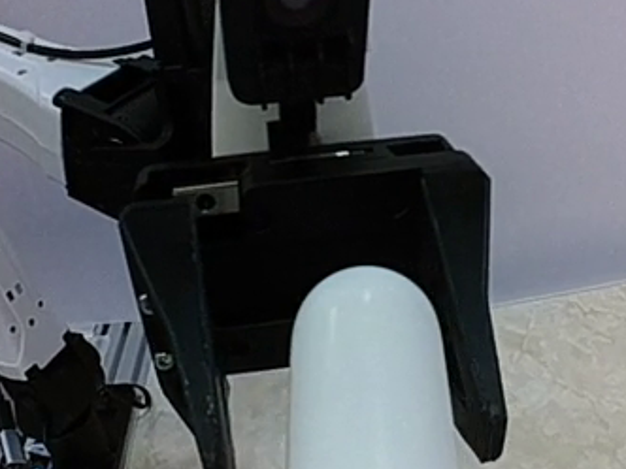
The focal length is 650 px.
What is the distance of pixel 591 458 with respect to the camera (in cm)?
51.1

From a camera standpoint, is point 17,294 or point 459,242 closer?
point 459,242

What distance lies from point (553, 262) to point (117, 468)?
54.8 cm

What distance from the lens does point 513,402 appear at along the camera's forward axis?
585 millimetres

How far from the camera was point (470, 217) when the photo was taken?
0.17 meters

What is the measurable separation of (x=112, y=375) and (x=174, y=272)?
1.970ft

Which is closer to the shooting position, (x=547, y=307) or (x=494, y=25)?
(x=494, y=25)

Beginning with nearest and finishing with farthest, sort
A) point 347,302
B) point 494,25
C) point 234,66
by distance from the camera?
point 347,302 → point 234,66 → point 494,25

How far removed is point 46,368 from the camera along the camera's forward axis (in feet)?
1.63

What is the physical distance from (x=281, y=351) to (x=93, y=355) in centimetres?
39.2

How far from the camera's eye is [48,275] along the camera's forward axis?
75.7cm

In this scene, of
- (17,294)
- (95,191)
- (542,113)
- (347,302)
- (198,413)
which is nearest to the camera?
(347,302)

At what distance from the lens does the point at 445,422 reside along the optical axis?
0.09m

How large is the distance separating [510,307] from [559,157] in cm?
18.0

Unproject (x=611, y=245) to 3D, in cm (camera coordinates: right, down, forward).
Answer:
(37.0, 1.7, 74.1)

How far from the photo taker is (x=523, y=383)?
605 millimetres

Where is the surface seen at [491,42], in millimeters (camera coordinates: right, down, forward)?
(178, -193, 608)

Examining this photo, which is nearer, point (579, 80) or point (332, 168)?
point (332, 168)

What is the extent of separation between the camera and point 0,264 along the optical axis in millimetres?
464

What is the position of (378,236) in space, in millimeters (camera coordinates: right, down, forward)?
(19, 1, 189)

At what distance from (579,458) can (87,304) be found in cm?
59.3

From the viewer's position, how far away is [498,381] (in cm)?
14.0
